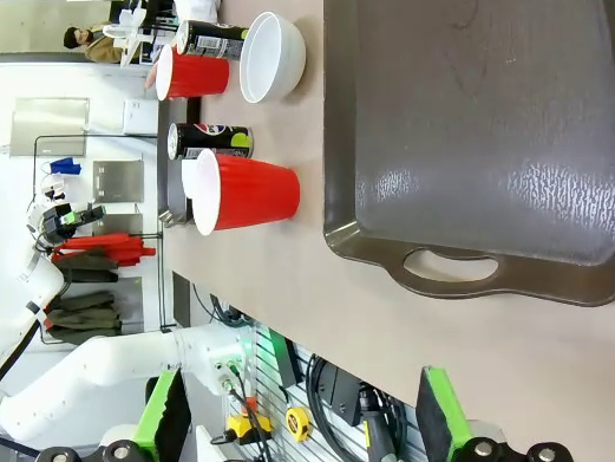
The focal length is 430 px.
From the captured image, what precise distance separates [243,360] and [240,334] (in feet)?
0.21

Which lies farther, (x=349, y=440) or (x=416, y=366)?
(x=349, y=440)

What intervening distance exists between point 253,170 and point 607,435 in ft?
1.36

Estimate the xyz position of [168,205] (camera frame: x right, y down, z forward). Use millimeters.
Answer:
(-325, -63, 966)

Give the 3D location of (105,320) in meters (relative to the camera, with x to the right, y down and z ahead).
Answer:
(-1.996, 0.867, 3.849)

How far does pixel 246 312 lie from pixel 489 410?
1.464 feet

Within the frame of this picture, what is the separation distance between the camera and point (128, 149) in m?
3.80

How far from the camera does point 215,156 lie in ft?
1.48

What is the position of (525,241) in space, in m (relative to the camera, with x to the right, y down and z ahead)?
(0.142, 0.005, 0.255)

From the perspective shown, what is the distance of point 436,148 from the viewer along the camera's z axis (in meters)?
0.32

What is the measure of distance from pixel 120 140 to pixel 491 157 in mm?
4045

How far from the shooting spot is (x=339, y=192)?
1.336 ft

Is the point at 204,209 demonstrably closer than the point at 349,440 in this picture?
Yes

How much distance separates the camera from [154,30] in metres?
2.68

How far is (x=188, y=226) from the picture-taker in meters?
0.91

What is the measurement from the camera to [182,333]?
0.97 m

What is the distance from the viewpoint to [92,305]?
3929mm

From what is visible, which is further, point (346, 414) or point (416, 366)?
point (346, 414)

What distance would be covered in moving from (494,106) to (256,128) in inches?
15.62

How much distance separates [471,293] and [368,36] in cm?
26.1

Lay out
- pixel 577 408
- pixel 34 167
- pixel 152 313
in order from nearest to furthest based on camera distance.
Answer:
pixel 577 408, pixel 34 167, pixel 152 313

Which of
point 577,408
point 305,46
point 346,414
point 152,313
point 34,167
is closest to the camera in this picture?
point 577,408

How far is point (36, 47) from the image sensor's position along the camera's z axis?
133.49 inches
